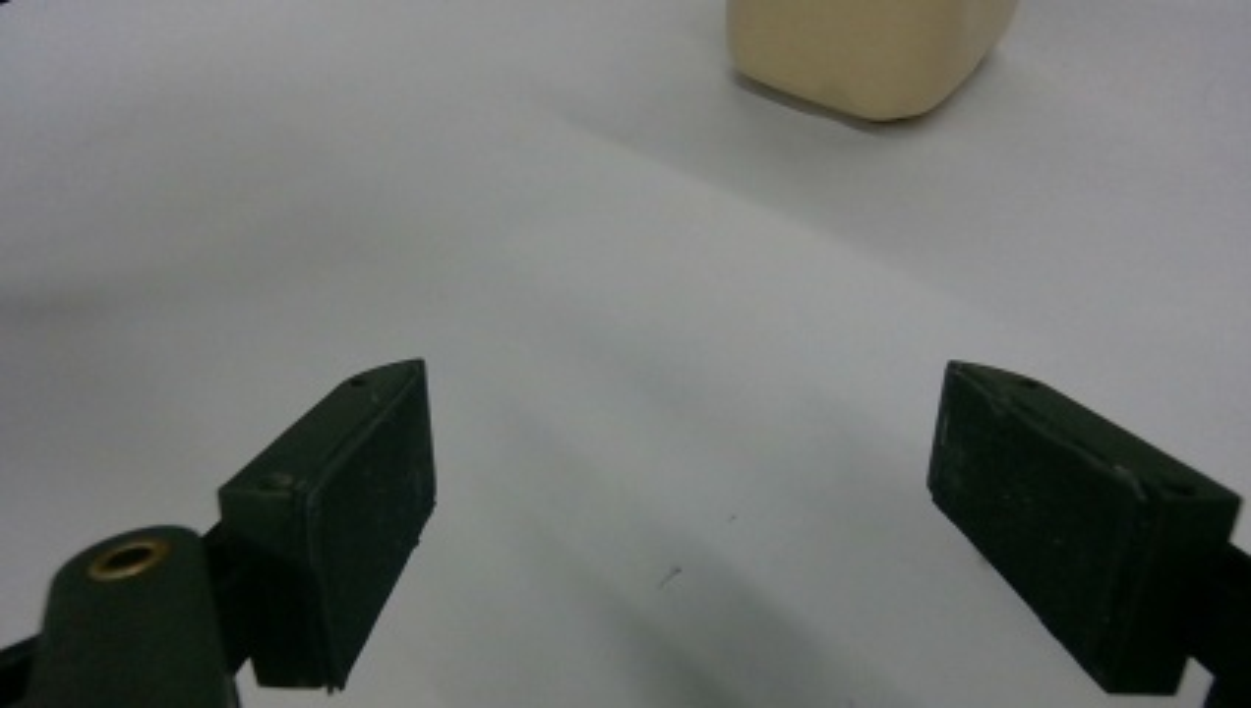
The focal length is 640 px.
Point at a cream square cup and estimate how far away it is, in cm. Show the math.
Position in the image: (871, 57)
Edges: (733, 60), (981, 60)
Apparent size = 981 − 733 = 248 px
Real size ≈ 8.2 cm
Distance from the camera = focal length × real size / apparent size = 640 × 8.2 / 248 = 21.2 cm
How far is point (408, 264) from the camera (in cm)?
20.9
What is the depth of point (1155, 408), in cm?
14.8
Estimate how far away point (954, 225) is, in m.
0.190
